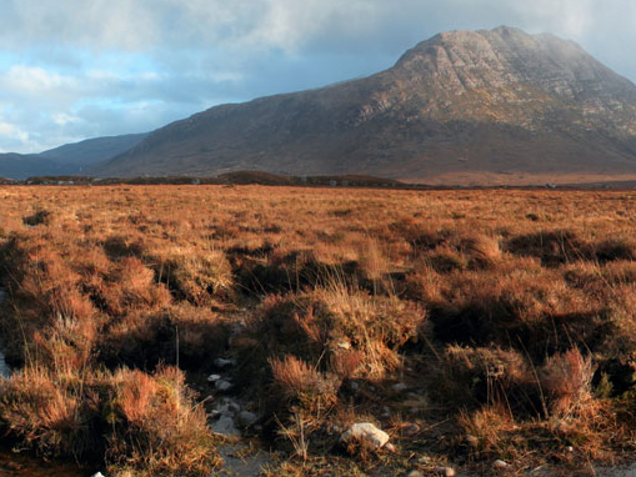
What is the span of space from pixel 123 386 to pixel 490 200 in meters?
36.2

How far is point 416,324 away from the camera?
8.27 m

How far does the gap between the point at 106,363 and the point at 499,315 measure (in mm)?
5152

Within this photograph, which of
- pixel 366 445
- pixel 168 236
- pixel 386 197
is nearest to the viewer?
pixel 366 445

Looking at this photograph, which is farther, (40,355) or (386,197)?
(386,197)

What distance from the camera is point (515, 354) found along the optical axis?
6.67 meters

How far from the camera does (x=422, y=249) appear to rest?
46.3 ft

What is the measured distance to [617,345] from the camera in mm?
6575

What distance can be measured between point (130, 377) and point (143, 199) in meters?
34.3

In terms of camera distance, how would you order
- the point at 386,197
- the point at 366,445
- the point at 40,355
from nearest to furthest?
the point at 366,445, the point at 40,355, the point at 386,197

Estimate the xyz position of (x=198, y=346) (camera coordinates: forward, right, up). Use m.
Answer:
(8.55, -1.53, -1.45)

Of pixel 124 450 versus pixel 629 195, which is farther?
pixel 629 195

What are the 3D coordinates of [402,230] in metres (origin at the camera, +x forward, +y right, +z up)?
(17.71, 2.55, 0.23)

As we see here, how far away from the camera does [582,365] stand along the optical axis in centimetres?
595

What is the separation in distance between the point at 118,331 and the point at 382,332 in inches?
143

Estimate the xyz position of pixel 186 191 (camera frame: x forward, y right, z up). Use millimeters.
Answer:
(50903, -9880, 3642)

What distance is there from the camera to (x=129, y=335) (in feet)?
29.0

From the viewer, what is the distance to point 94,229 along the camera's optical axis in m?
20.3

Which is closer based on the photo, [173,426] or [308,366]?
[173,426]

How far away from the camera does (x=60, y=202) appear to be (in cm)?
3615

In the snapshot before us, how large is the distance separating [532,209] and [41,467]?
1027 inches

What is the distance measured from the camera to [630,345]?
652 centimetres

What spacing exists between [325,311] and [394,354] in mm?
1073
